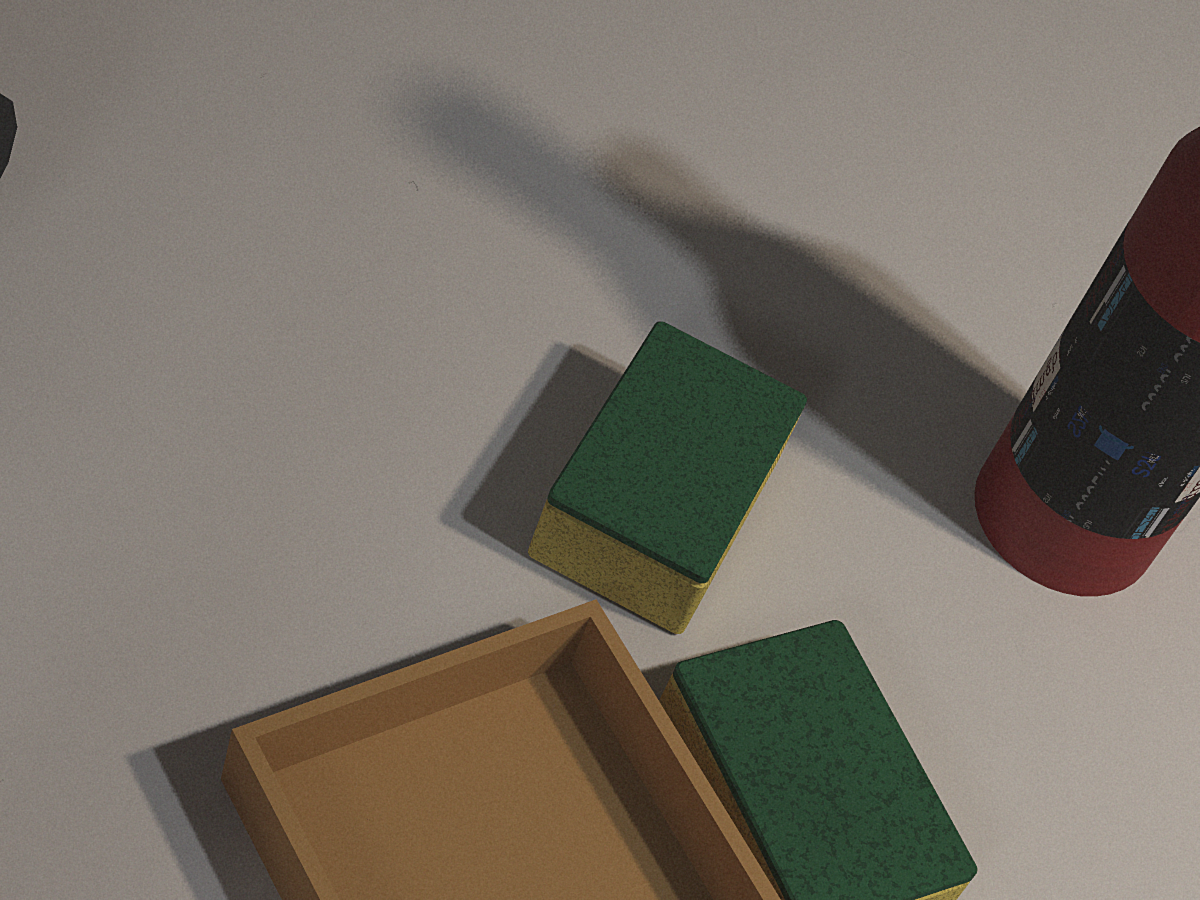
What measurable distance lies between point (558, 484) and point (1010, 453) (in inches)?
7.21

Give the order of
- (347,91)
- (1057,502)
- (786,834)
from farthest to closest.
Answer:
1. (347,91)
2. (1057,502)
3. (786,834)

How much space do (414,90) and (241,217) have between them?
0.108 m

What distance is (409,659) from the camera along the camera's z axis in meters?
0.871

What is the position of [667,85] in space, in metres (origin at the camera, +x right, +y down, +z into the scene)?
(0.029, -0.159, 1.077)

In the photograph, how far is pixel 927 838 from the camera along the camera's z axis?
2.757 ft

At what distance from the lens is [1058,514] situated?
928 millimetres

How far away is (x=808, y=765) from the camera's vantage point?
0.847m

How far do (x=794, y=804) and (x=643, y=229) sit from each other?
0.936 ft

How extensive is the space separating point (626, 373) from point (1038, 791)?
0.215 metres

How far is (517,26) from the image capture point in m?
1.077

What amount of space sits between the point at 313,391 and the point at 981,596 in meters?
0.267

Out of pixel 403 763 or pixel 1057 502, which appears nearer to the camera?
pixel 403 763

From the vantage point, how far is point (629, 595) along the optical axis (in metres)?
0.897

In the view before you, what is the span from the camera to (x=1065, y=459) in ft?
2.988

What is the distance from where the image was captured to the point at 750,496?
0.898 metres

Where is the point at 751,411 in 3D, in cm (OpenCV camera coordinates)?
(5.7, -1.4, 92.2)

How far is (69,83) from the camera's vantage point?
996mm

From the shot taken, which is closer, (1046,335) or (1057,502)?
(1057,502)

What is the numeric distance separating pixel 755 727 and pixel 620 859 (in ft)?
0.213

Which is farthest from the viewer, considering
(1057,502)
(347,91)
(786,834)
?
(347,91)

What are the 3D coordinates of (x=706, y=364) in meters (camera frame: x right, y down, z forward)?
(0.040, -0.032, 0.931)
